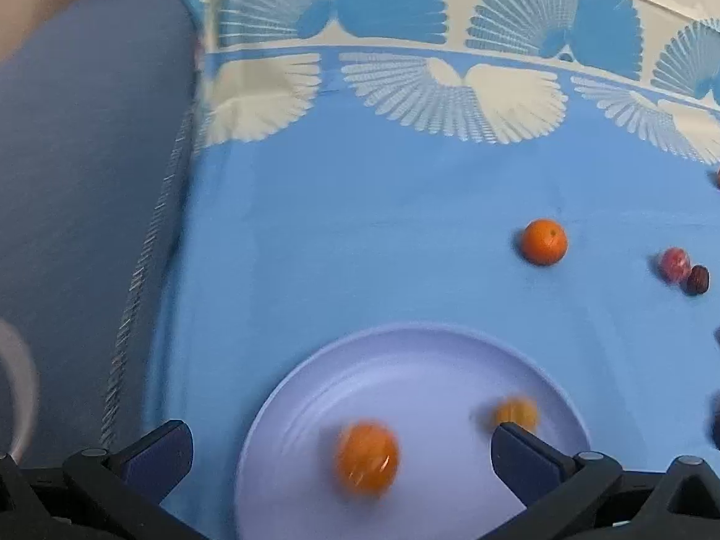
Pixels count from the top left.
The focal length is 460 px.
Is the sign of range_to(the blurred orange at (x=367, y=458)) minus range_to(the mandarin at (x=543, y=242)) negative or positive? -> negative
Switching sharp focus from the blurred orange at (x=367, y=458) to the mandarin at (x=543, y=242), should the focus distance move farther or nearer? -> farther
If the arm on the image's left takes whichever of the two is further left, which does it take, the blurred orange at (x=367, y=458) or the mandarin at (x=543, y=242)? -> the blurred orange
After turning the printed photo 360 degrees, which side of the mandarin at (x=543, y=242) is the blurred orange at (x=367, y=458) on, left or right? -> left
